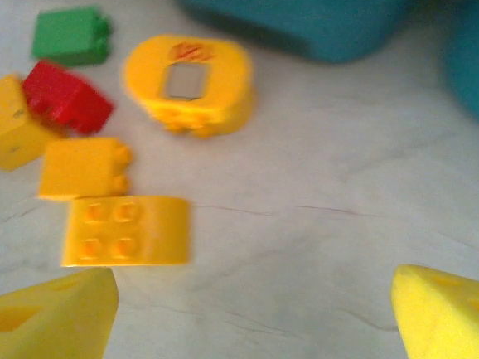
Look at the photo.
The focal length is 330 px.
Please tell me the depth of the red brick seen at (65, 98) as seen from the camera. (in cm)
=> 15.9 centimeters.
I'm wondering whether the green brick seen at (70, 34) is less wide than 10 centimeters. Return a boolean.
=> True
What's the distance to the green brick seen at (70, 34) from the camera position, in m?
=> 0.190 meters.
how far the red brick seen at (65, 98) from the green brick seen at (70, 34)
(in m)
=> 0.056 meters.
